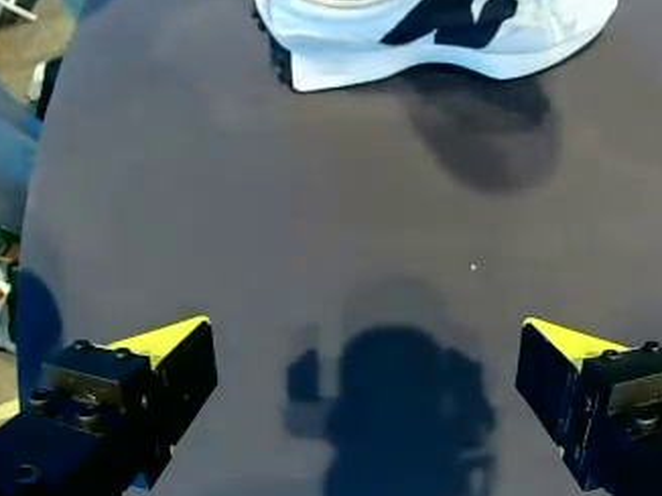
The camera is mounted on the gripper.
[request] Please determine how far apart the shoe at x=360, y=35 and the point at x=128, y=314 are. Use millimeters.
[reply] 268 millimeters
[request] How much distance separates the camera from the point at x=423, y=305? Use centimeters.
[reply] 27.8 centimeters
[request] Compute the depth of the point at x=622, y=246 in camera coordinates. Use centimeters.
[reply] 25.9 centimeters
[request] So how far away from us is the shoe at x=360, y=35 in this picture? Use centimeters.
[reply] 24.9 centimeters
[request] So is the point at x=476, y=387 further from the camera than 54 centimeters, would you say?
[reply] no
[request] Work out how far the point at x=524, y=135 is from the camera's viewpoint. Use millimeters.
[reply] 282 millimeters
